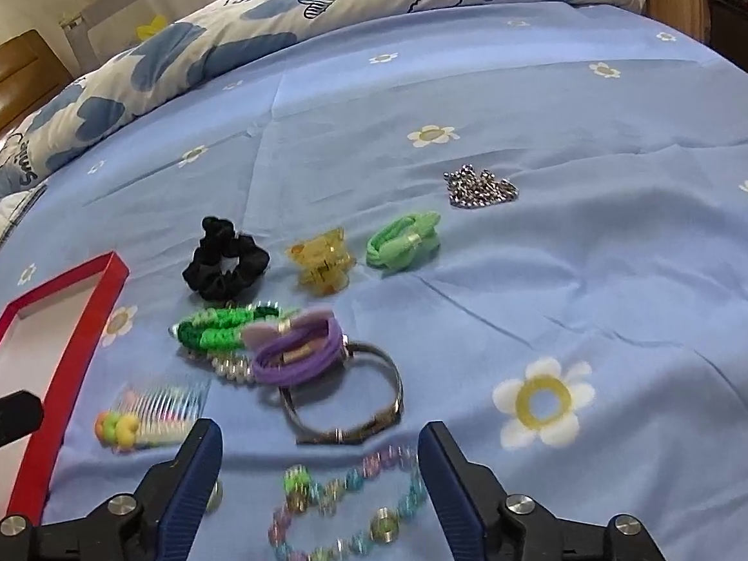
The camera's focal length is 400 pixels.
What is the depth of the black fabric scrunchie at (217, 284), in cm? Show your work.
Real size ≈ 5.5 cm
Edge pixels: (199, 294), (241, 234)
Size in the image = √((241 − 199)² + (294 − 234)²) = 73 px
Distance = focal length × real size ÷ size in the image = 400 × 5.5 ÷ 73 = 30.1 cm
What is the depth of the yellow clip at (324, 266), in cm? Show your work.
Real size ≈ 3.8 cm
Edge pixels: (313, 238), (335, 292)
Size in the image = √((335 − 313)² + (292 − 238)²) = 58 px
Distance = focal length × real size ÷ size in the image = 400 × 3.8 ÷ 58 = 26.2 cm
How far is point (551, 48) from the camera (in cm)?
41.8
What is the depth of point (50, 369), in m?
0.309
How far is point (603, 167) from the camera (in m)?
0.237
